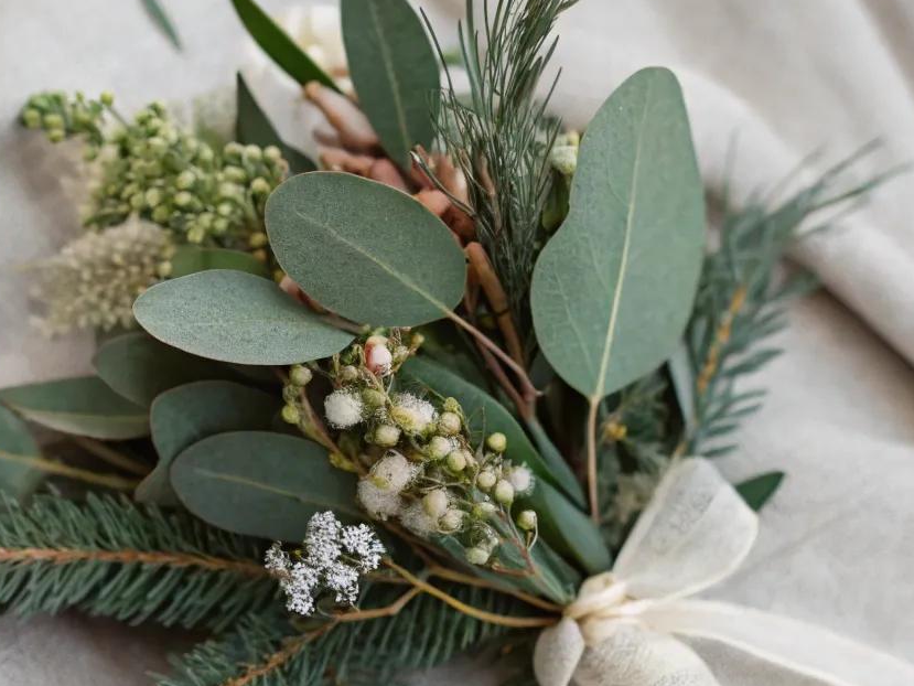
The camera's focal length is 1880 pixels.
> Give me the range from the camera to the needled evergreen sprig at (526, 50). Tell me briefly.
Looks like 329mm.
> Which is nearer to us in this shot, the green berry cluster at (163, 171) or the spruce branch at (753, 300)? Tell me briefly.
The green berry cluster, I think.
> How far is it from the loose green leaf at (624, 243) over to the spruce branch at (753, 300)? Tell me briefly.
Around 82mm.
> Range to the loose green leaf at (624, 243)? Tell me briefly.
Looks like 364mm.
> The loose green leaf at (624, 243) length? Tell me briefly.
around 65mm
